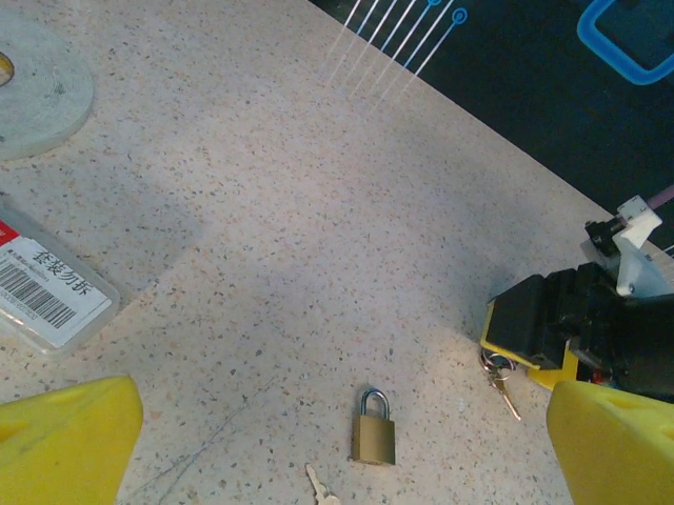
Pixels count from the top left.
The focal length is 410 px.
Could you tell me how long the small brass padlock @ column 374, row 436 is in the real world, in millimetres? Maybe 43 mm.
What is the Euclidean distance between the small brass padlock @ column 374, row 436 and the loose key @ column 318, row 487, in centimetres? Somewhere around 4.1 cm.
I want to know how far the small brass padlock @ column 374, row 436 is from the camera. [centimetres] Approximately 23.3 cm.
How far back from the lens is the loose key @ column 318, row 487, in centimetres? It's 21.2 cm away.
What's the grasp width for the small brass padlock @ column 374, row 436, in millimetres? About 25 mm.
